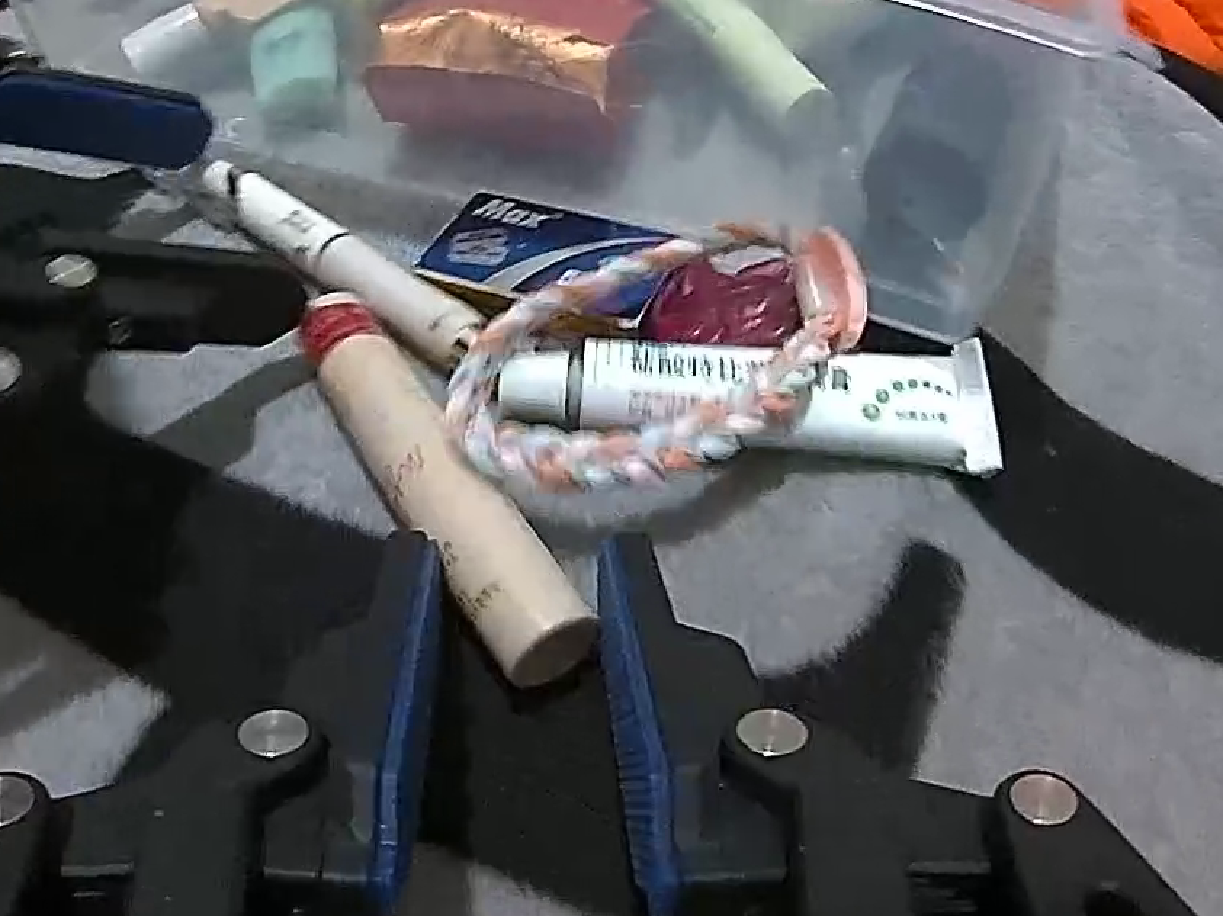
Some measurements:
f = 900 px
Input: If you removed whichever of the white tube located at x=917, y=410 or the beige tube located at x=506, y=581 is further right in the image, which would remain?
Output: The beige tube.
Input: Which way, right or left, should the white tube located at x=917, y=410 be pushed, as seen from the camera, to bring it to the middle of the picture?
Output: Left.
